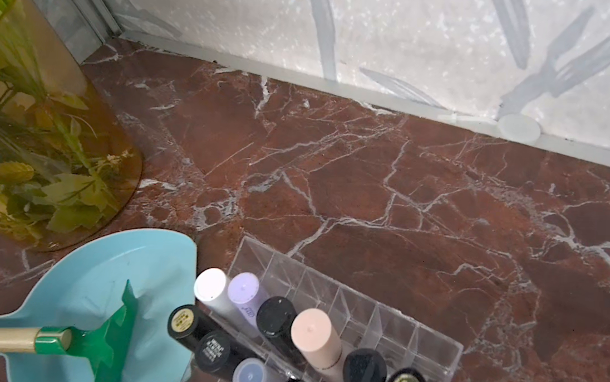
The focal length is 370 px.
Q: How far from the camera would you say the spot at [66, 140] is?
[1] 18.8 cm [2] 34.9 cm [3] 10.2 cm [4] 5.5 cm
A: 2
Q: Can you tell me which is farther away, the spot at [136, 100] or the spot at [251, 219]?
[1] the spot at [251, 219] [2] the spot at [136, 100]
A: 2
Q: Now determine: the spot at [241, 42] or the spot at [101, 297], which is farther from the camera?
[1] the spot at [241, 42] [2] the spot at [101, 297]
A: 1
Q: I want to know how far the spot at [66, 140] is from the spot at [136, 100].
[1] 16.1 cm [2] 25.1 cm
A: 1
